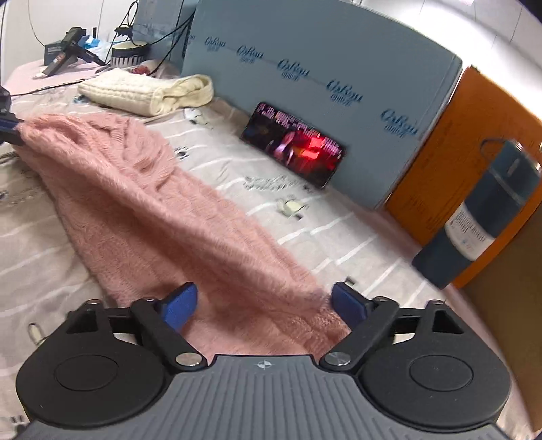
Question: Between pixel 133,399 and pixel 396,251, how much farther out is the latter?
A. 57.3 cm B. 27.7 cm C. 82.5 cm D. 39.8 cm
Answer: B

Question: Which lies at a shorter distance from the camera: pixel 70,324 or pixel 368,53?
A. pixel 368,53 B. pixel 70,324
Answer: B

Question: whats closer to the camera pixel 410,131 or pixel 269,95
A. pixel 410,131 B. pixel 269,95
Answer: A

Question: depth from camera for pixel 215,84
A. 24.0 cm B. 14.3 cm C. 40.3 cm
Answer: C

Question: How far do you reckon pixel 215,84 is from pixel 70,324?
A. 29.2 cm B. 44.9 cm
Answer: B

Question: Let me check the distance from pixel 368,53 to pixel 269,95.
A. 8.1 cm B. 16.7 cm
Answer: B

